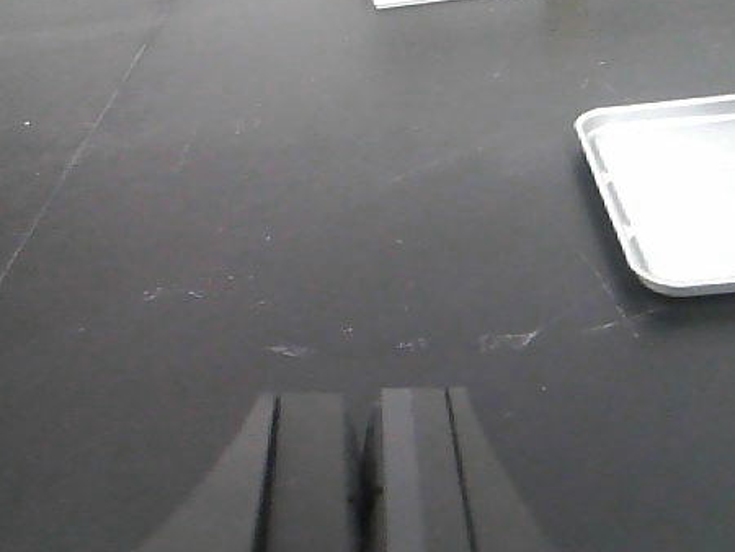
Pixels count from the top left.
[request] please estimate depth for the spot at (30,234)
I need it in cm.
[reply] 42.0 cm.
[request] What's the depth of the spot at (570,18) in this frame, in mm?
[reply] 541 mm.
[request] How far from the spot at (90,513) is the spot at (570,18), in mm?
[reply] 434 mm.
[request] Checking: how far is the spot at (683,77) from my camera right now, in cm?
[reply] 45.3 cm.
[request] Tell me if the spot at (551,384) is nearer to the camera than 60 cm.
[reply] Yes.
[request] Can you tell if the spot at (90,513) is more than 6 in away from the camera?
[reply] Yes.
